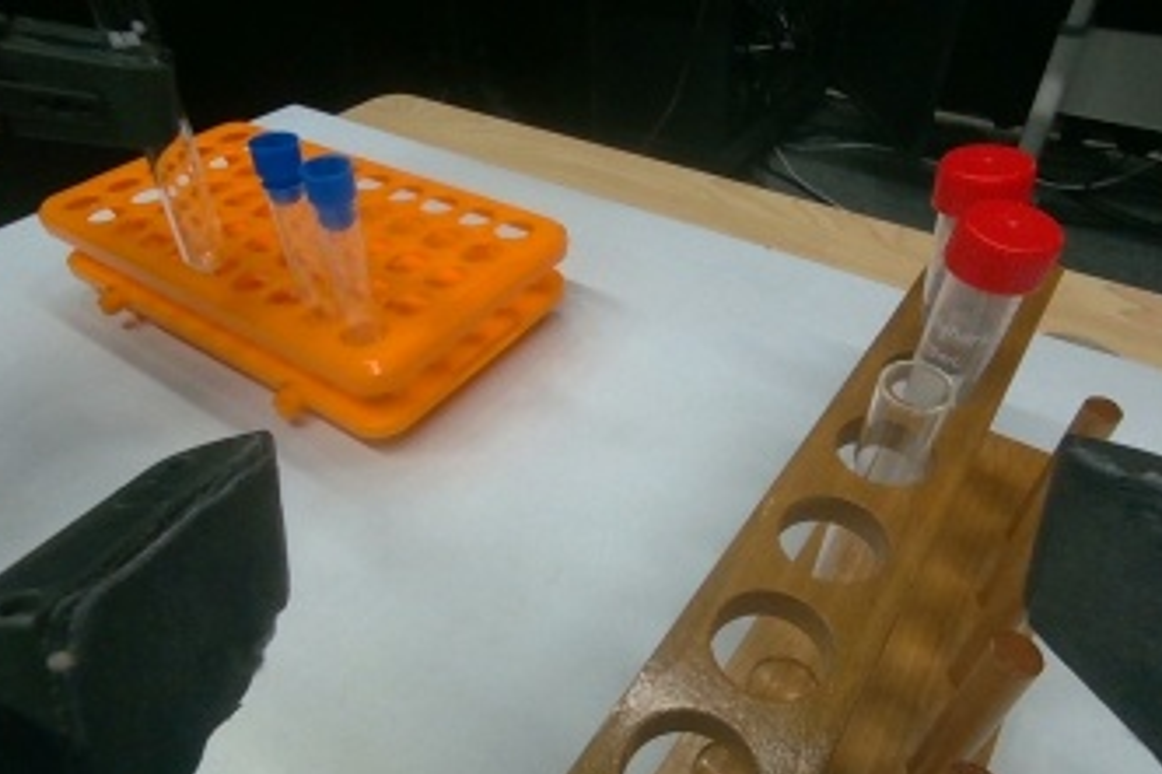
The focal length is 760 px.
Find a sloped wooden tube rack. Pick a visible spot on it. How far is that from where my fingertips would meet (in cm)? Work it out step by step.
Where the fingertips would meet: at (636, 463), depth: about 11.2 cm
Sloped wooden tube rack: at (806, 709), depth: about 13.2 cm
Ahead = object depth - fingertip depth = 13.2 - 11.2 = 2.0 cm
Right of the fingertips: about 3.1 cm
Down from the fingertips: about 4.4 cm
Distance = sqrt(ahead^2 + right^2 + down^2) = sqrt(2.0^2 + 3.1^2 + 4.4^2) = 5.7 cm
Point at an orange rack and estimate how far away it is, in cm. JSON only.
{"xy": [467, 253], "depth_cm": 32.7}
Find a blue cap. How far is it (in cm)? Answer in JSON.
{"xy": [327, 173], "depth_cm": 24.2}
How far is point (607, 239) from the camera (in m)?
0.416
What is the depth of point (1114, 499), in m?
0.073
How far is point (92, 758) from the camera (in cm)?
5.7
